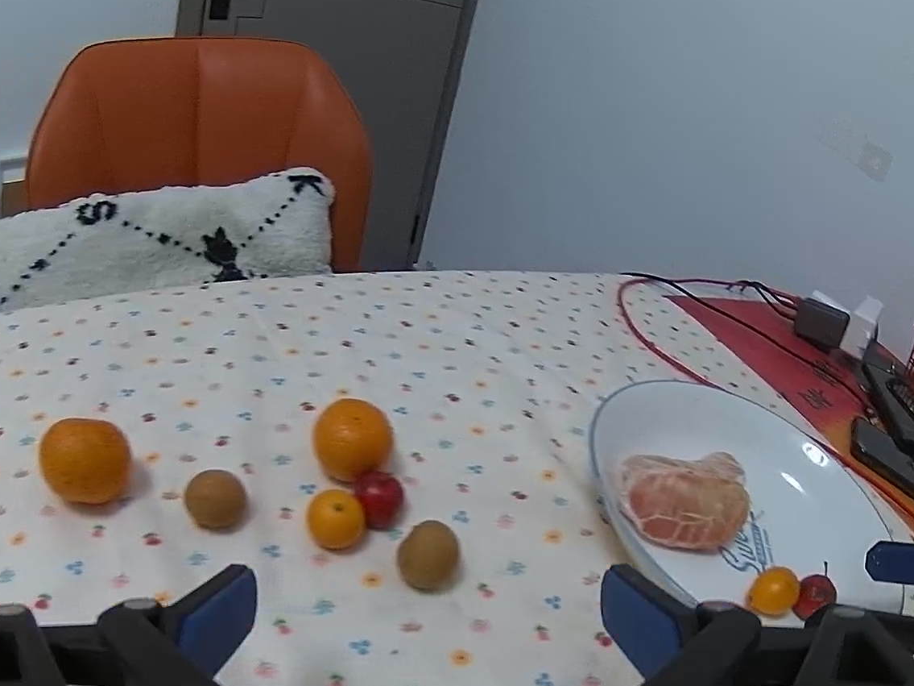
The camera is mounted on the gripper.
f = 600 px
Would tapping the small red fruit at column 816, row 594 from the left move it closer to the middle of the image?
no
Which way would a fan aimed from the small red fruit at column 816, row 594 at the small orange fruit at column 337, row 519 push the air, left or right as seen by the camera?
left
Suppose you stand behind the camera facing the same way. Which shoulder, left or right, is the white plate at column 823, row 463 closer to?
right
